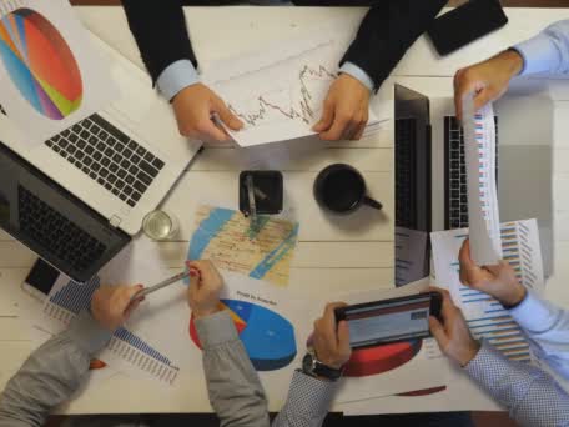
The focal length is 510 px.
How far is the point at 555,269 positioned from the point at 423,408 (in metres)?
0.39

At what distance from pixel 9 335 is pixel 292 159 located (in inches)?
26.6

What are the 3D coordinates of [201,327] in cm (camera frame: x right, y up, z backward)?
(-16, -22, -99)

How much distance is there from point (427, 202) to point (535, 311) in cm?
28

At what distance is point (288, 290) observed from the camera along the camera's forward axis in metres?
1.03

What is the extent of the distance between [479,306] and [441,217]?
198 mm

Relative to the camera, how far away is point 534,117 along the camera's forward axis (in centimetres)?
105

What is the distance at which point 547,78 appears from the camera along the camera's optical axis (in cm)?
106

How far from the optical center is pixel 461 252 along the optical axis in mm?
1011

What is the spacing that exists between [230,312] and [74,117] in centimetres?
49

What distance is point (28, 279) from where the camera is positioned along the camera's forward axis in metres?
1.03

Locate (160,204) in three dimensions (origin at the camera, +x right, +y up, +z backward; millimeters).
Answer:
(-247, 19, -1013)

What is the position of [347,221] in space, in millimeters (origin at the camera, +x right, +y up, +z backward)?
(126, -16, -1035)

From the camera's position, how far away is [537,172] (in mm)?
1057

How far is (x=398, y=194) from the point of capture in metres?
1.09

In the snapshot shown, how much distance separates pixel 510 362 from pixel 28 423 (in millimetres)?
956

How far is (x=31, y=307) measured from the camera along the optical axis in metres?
1.03

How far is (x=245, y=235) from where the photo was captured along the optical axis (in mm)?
1017
